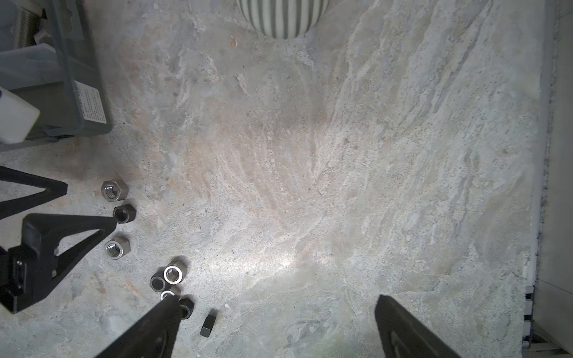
Prompt: nearer the camera? the point at x=435, y=59 or the point at x=463, y=333
Response: The point at x=435, y=59.

Prompt: nearer the camera? the point at x=183, y=331 or the point at x=477, y=29
Response: The point at x=477, y=29.

Prompt: What distance is the point at x=267, y=229 from the camera at?
Response: Around 10.0 inches.

Prompt: If I drew a straight line from the point at x=463, y=333 to the point at x=191, y=151, how long would it be?
Response: Around 16.4 inches.

Prompt: Can you measure the point at x=477, y=29 to the point at x=183, y=331?
Response: Around 19.2 inches.

